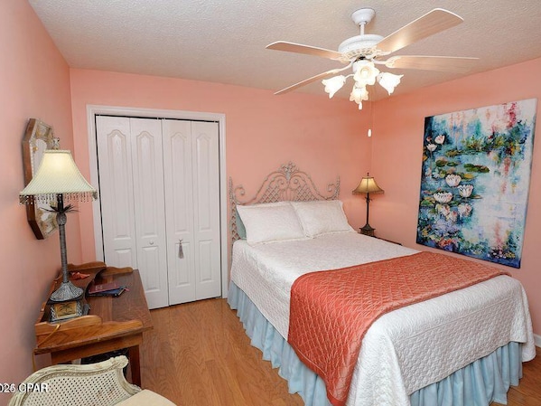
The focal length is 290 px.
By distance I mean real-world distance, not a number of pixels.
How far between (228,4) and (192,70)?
119cm

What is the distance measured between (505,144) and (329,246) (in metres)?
1.79

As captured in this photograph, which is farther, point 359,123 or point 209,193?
point 359,123

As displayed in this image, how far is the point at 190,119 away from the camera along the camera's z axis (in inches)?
121

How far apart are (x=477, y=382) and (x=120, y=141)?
3340 millimetres

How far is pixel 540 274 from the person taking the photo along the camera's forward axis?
2481mm

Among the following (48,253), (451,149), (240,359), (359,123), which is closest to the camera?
(48,253)

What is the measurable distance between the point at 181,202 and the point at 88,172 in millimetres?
878

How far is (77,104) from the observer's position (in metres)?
2.64

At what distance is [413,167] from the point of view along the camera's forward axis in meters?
3.48

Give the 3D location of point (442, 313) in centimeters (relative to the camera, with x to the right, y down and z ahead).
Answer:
(92, 59, 159)

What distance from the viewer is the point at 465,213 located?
9.67 feet

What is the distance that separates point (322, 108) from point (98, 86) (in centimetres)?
243

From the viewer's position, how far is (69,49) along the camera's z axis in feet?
7.25

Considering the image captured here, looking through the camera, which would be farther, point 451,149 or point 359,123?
point 359,123

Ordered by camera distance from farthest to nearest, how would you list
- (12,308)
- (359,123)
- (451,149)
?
(359,123) → (451,149) → (12,308)

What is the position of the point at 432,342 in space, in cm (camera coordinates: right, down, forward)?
(85, 73, 155)

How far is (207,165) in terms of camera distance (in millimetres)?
3188

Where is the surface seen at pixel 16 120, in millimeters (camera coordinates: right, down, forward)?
(-1198, -387, 1386)

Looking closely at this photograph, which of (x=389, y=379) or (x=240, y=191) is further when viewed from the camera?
(x=240, y=191)

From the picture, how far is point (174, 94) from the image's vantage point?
2.95m

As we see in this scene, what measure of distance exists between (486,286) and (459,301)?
34cm

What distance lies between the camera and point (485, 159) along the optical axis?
276 cm
